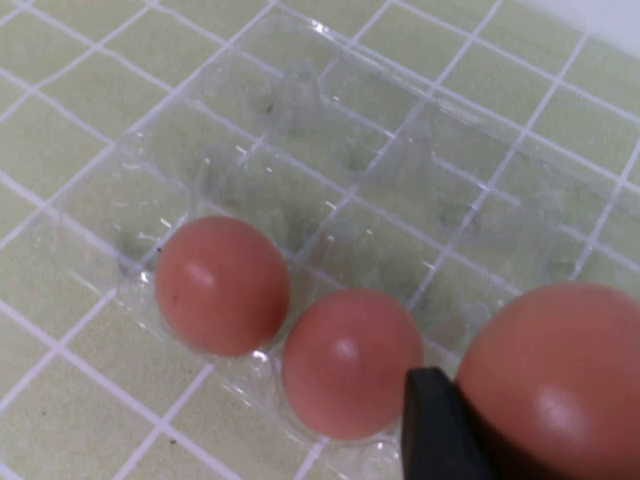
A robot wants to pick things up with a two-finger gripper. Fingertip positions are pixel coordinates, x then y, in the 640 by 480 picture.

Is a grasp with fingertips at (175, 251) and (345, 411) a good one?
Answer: No

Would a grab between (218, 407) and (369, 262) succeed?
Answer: No

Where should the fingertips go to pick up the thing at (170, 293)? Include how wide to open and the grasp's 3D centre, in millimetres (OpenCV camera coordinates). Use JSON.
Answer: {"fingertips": [[114, 377], [316, 238]], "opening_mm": 89, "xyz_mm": [-34, 18, 221]}

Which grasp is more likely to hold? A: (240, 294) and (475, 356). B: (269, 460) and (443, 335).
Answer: B

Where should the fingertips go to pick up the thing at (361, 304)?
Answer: [[272, 470], [413, 297]]

